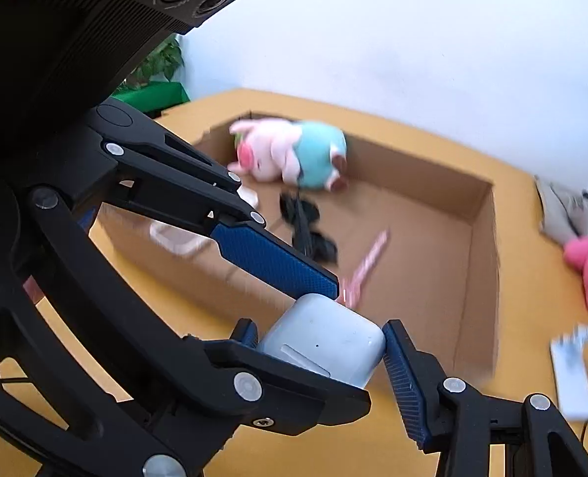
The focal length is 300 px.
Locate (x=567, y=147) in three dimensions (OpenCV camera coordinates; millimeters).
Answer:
(802, -281, 594)

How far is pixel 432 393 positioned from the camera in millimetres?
71

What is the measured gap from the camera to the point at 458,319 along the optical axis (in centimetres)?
29.1

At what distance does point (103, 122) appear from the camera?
0.090m

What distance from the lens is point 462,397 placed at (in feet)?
0.214

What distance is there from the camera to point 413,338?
0.899 ft

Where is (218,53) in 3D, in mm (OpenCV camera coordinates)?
(-317, -743, 1027)

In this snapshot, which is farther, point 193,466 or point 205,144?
point 205,144

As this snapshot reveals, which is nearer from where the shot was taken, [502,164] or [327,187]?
[327,187]

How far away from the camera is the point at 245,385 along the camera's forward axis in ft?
0.198

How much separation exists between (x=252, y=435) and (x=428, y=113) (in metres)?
0.914

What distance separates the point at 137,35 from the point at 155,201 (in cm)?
5.9

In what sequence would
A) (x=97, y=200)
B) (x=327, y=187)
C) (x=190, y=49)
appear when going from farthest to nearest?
(x=190, y=49) > (x=327, y=187) > (x=97, y=200)

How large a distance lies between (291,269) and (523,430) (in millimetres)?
103

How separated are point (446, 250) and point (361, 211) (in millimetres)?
136

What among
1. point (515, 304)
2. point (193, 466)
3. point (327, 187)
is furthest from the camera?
point (327, 187)

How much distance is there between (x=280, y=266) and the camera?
12.3 centimetres

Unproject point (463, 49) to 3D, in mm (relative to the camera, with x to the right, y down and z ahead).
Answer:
(464, -541, 633)

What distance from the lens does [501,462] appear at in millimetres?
165

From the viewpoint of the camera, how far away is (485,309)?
0.227 metres

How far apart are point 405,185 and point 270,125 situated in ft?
0.774

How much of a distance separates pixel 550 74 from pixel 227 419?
3.264ft
